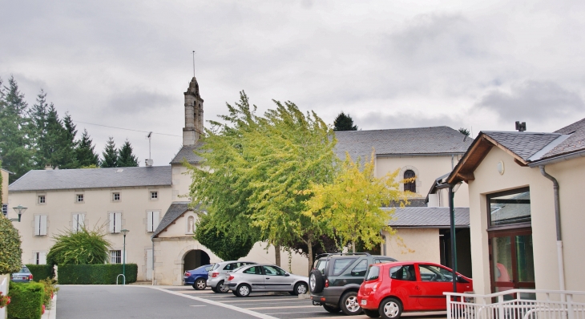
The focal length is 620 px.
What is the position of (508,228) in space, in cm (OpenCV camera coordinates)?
(462, 148, 1322)

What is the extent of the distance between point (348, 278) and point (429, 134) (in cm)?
2738

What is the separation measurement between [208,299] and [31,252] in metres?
30.9

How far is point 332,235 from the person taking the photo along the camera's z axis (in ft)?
83.7

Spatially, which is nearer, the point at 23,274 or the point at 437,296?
the point at 437,296

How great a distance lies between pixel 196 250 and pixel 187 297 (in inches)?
791

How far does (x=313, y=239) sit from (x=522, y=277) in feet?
49.1

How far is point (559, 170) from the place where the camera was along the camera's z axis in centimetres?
1131

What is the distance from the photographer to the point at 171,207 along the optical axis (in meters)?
46.5

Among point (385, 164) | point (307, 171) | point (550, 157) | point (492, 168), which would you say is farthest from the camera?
point (385, 164)

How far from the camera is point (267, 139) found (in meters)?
26.9

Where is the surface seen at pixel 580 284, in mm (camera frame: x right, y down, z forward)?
(5009, 2181, 10750)

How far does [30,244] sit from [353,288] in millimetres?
40205

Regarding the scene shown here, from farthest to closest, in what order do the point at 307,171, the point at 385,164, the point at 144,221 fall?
1. the point at 144,221
2. the point at 385,164
3. the point at 307,171

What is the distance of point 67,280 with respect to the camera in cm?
4362

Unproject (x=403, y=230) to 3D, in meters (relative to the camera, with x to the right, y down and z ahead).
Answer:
(4.71, 3.01, 26.23)

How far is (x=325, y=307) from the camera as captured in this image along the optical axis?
17.4m

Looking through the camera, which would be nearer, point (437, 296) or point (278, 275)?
point (437, 296)

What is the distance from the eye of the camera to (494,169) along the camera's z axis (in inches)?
527

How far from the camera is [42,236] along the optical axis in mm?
49656

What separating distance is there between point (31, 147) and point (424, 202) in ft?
168

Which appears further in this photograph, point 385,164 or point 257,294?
point 385,164

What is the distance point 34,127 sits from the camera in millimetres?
74625
